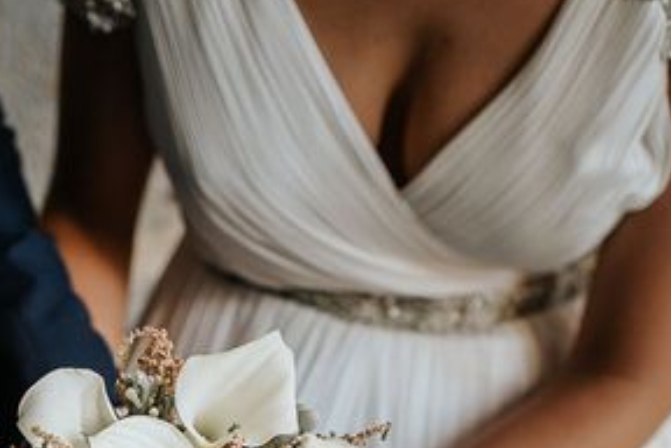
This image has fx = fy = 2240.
**Quick one: depth of the embroidered belt at (446,309)?
(1) 1.65 m (2) 0.75 m (3) 3.61 m**
1

**Tell me how far into the scene the spot at (311,78) sits, measured from the camera.
(1) 0.55 m (2) 0.92 m (3) 1.53 m (4) 0.33 m**
3

**How far is it from the embroidered belt at (446,309) over to the spot at (206,148)?
(1) 0.12 m (2) 0.22 m**
2

**does the spot at (206,148) exceed 2 m in distance from the camera
(1) No (2) Yes**
1

**How far does the spot at (332,75) lie from the point of view of this shot?
(1) 0.58 m (2) 1.53 m (3) 2.49 m (4) 0.94 m**
2

**Next, the distance between the spot at (441,283) and the spot at (311,78).
(1) 0.20 m (2) 0.10 m (3) 0.05 m (4) 0.39 m**
1

